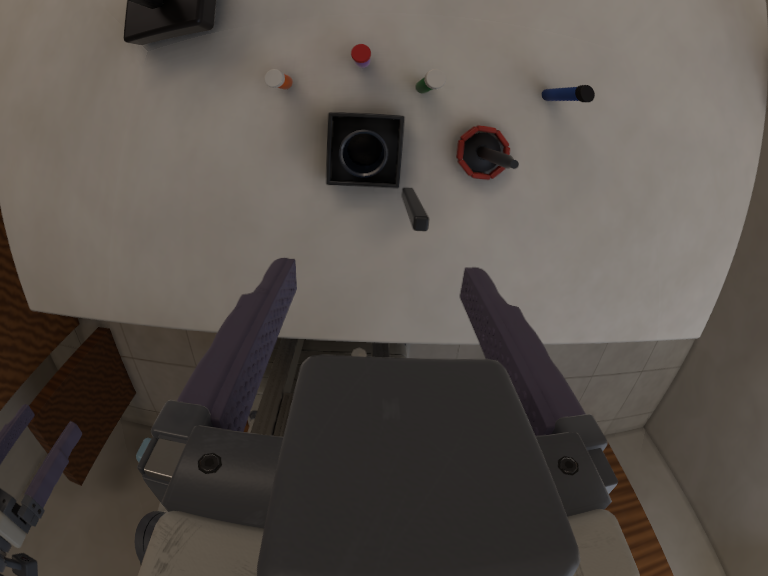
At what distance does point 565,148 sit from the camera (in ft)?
1.45

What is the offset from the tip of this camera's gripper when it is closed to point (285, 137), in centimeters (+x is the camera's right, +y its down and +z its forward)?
(-13.1, -19.9, 26.3)

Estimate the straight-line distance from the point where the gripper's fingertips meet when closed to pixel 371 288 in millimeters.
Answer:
374

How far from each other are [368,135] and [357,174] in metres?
0.07

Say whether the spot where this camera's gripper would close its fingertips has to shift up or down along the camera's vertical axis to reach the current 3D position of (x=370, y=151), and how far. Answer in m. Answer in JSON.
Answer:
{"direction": "up", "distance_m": 0.172}

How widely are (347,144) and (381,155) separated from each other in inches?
1.77

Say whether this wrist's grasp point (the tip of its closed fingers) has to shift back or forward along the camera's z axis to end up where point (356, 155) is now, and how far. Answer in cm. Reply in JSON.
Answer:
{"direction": "forward", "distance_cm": 26.2}

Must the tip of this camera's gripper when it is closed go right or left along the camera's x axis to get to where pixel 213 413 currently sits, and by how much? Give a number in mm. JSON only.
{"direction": "left", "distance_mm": 40}

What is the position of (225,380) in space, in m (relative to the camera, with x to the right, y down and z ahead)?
(-0.043, 0.025, 0.086)

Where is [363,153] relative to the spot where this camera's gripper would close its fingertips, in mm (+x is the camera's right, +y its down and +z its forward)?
(-25, -169, 261)

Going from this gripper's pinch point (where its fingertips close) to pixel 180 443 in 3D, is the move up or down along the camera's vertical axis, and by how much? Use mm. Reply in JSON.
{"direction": "down", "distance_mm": 39}

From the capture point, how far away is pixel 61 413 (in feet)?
3.54

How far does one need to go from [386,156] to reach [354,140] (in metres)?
0.07

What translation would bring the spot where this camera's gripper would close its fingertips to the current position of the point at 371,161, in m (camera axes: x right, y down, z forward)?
(-0.014, -0.160, 0.267)

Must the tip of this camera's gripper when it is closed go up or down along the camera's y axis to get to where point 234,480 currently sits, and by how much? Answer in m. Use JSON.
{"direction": "down", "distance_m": 0.038}

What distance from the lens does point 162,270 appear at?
515mm

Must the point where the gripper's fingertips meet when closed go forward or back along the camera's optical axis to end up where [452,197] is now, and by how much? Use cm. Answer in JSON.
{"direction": "forward", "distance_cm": 31.0}

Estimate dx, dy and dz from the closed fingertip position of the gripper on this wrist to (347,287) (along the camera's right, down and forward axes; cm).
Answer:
(-5.5, 0.4, 37.2)

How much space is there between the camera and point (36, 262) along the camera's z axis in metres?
0.49

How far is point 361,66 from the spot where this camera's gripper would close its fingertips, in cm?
34.3
